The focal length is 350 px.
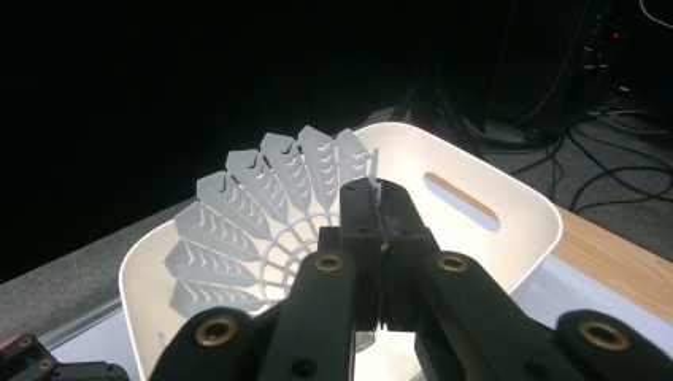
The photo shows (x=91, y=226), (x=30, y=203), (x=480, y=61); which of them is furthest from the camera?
(x=480, y=61)

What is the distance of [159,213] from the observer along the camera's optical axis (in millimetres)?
1257

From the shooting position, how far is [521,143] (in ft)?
4.881

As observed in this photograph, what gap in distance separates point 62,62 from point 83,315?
2.392ft

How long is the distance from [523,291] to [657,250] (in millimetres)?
1236

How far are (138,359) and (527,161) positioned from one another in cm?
159.0

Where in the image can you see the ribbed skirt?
(254, 215)

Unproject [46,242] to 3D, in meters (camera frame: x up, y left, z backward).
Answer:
(-0.164, 0.908, -1.075)

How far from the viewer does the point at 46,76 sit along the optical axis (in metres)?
0.866

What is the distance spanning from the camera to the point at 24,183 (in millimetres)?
957

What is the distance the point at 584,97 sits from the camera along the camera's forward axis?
4.943 feet

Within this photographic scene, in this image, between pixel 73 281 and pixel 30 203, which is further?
pixel 73 281

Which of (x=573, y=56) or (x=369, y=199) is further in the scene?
(x=573, y=56)

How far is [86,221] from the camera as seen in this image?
111.3 centimetres

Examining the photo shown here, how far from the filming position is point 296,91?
1.318 meters

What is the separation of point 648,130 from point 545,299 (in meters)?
1.682

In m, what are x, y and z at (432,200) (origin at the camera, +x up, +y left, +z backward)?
(-0.011, -0.093, -0.334)

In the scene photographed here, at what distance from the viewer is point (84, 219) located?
3.637 ft
